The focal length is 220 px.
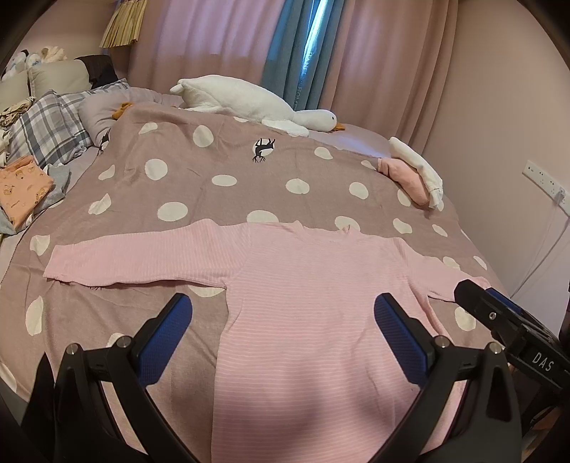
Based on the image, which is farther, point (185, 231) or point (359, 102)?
point (359, 102)

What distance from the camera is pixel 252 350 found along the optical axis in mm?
233

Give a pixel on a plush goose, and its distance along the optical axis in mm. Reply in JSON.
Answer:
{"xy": [257, 103], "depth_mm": 718}

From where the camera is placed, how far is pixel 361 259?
41.2cm

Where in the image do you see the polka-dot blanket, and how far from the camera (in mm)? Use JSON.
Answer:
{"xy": [214, 157], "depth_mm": 599}

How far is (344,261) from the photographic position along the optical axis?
1.309 ft

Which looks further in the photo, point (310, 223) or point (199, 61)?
point (199, 61)

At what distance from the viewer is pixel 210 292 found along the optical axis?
29.0 cm

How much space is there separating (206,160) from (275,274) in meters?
0.42

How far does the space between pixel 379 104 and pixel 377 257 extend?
131.0cm

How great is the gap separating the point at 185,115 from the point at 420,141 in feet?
5.30

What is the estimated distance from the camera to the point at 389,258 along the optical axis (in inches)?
16.85

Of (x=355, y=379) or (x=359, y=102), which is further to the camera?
(x=359, y=102)

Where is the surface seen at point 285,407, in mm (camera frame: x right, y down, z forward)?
(-1, 189, 181)

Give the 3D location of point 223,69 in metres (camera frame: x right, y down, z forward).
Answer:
(-0.402, -1.045, 1.071)

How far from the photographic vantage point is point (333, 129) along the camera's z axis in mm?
1118

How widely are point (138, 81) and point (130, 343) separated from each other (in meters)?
1.77

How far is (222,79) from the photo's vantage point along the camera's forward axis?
25.53 inches

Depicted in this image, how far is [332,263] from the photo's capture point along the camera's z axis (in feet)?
1.28
